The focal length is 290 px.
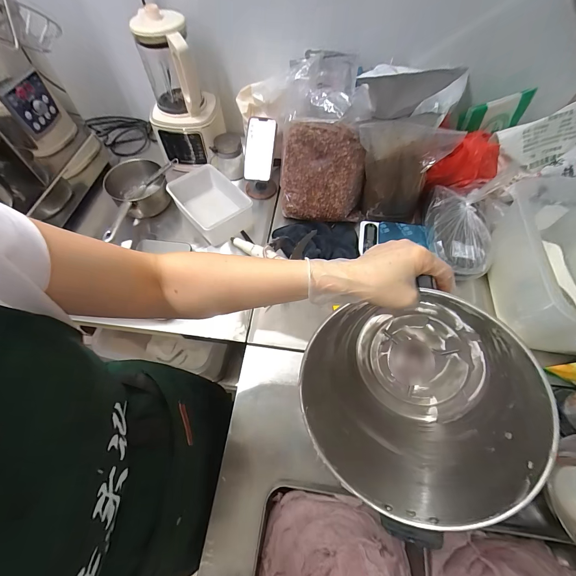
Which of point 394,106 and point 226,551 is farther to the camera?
point 226,551

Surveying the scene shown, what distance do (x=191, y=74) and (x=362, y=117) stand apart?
45.7 cm

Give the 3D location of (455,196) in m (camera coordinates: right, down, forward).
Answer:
(0.413, -0.224, 0.705)

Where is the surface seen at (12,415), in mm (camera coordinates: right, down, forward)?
(-179, 83, 186)

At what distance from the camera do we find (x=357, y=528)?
43.6 centimetres

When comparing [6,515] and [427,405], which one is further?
[427,405]

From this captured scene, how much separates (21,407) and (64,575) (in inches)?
4.74

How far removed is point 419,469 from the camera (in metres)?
0.408

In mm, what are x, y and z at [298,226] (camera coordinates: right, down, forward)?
(29, -168, 785)

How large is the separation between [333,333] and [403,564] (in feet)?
1.172

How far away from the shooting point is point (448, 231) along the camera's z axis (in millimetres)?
679

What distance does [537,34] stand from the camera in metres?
0.700

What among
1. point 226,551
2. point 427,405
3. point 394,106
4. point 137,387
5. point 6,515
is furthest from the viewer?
point 226,551

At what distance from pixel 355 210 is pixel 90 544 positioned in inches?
30.49

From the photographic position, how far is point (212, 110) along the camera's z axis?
2.754 feet

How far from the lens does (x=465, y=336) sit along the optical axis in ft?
1.662

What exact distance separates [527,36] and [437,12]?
9.86 inches

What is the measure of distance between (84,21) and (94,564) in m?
1.241

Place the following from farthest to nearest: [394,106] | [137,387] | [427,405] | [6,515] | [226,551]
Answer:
[226,551] → [394,106] → [427,405] → [137,387] → [6,515]

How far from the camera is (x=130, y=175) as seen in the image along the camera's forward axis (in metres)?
0.805

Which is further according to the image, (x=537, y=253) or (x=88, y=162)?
(x=88, y=162)

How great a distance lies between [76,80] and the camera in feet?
3.158

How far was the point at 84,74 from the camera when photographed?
945 mm
